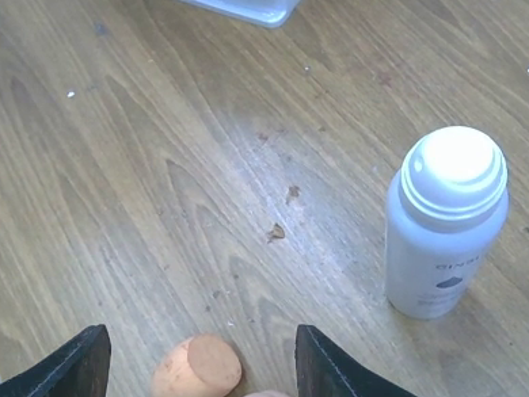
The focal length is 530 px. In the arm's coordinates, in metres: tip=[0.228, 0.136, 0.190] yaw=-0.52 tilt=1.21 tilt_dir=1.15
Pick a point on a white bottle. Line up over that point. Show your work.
White bottle: at (449, 190)
Where the gripper would land: (284, 392)
Gap right in the image ~ 0.075 m
Gap up in the image ~ 0.048 m
Image right, in the arm's axes = (cos(yaw), sin(yaw)) = (cos(-0.52), sin(-0.52)) = (0.868, -0.497)
Image up, in the arm's axes = (-sin(yaw), cos(yaw)) = (0.497, 0.868)
Move = gap right * image right + gap up * image up = 0.075 * (0.868, -0.497) + 0.048 * (0.497, 0.868) = (0.089, 0.004) m
Target = tip + move = (0.228, 0.136) + (0.089, 0.004) = (0.317, 0.140) m
Distance to move = sqrt(0.089**2 + 0.004**2) = 0.089 m
Lined up before moving (within 0.02 m)? 0.089 >= 0.02, so no
